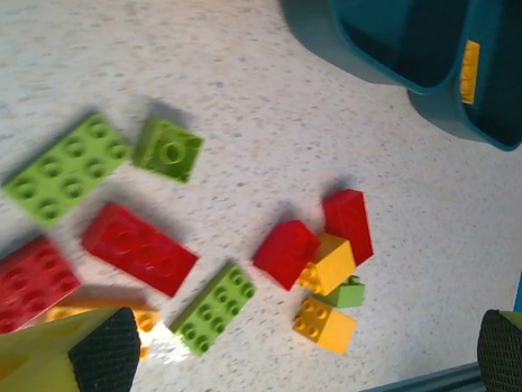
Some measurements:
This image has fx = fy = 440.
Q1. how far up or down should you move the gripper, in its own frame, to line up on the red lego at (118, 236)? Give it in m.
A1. Down: 0.074 metres.

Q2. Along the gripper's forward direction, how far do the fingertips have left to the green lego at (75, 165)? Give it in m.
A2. About 0.146 metres.

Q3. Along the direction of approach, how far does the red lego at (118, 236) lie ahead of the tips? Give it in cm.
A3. About 13.6 centimetres.

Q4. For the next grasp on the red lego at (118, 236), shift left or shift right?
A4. Left.

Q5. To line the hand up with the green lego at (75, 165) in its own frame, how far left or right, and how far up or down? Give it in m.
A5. Left: 0.129 metres; down: 0.034 metres.

